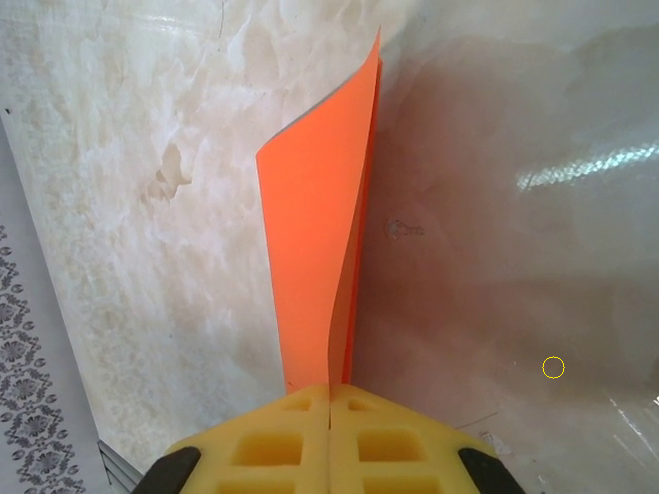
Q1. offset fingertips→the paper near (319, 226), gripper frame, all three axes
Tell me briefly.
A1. Go 0.4 centimetres to the left, 2.0 centimetres up and 5.8 centimetres forward.

